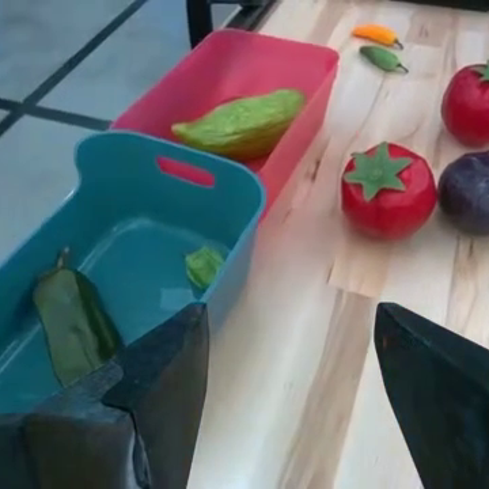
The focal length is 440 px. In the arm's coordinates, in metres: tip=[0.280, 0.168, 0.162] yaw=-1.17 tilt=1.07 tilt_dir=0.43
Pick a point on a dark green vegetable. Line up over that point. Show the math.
Dark green vegetable: at (82, 337)
Where the gripper would land: below the picture
Error right in the picture ≈ -0.116 m
Error up in the picture ≈ 0.072 m
Picture right, in the arm's axes = (cos(yaw), sin(yaw)) = (cos(-1.17), sin(-1.17)) = (0.390, -0.921)
Picture up, in the arm's axes = (-sin(yaw), cos(yaw)) = (0.921, 0.390)
Move = error right × picture right + error up × picture up = -0.116 × (0.390, -0.921) + 0.072 × (0.921, 0.390) = (0.021, 0.135) m
Goal = tip + move = (0.280, 0.168) + (0.021, 0.135) = (0.301, 0.303) m
Length of the move = √(0.021² + 0.135²) = 0.137 m
Already lined up (within 0.02 m)? 0.137 ≥ 0.02, so no
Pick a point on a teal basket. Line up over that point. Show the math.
Teal basket: at (140, 216)
Where the gripper would land: below the picture
Error right in the picture ≈ -0.106 m
Error up in the picture ≈ 0.189 m
Picture right, in the arm's axes = (cos(yaw), sin(yaw)) = (cos(-1.17), sin(-1.17)) = (0.390, -0.921)
Picture up, in the arm's axes = (-sin(yaw), cos(yaw)) = (0.921, 0.390)
Move = error right × picture right + error up × picture up = -0.106 × (0.390, -0.921) + 0.189 × (0.921, 0.390) = (0.133, 0.171) m
Goal = tip + move = (0.280, 0.168) + (0.133, 0.171) = (0.413, 0.339) m
Length of the move = √(0.133² + 0.171²) = 0.217 m
Already lined up (within 0.02 m)? 0.217 ≥ 0.02, so no
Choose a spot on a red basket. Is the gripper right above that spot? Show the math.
Red basket: at (245, 63)
Where the gripper would land: below the picture
Error right in the picture ≈ -0.023 m
Error up in the picture ≈ 0.363 m
Picture right, in the arm's axes = (cos(yaw), sin(yaw)) = (cos(-1.17), sin(-1.17)) = (0.390, -0.921)
Picture up, in the arm's axes = (-sin(yaw), cos(yaw)) = (0.921, 0.390)
Move = error right × picture right + error up × picture up = -0.023 × (0.390, -0.921) + 0.363 × (0.921, 0.390) = (0.325, 0.163) m
Goal = tip + move = (0.280, 0.168) + (0.325, 0.163) = (0.605, 0.331) m
Length of the move = √(0.325² + 0.163²) = 0.364 m
Lined up (within 0.02 m)? 0.364 ≥ 0.02, so no
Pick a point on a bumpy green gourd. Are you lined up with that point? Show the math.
Bumpy green gourd: at (239, 131)
Where the gripper would land: below the picture
Error right in the picture ≈ -0.026 m
Error up in the picture ≈ 0.256 m
Picture right, in the arm's axes = (cos(yaw), sin(yaw)) = (cos(-1.17), sin(-1.17)) = (0.390, -0.921)
Picture up, in the arm's axes = (-sin(yaw), cos(yaw)) = (0.921, 0.390)
Move = error right × picture right + error up × picture up = -0.026 × (0.390, -0.921) + 0.256 × (0.921, 0.390) = (0.226, 0.124) m
Goal = tip + move = (0.280, 0.168) + (0.226, 0.124) = (0.506, 0.292) m
Length of the move = √(0.226² + 0.124²) = 0.258 m
Lined up (within 0.02 m)? 0.258 ≥ 0.02, so no
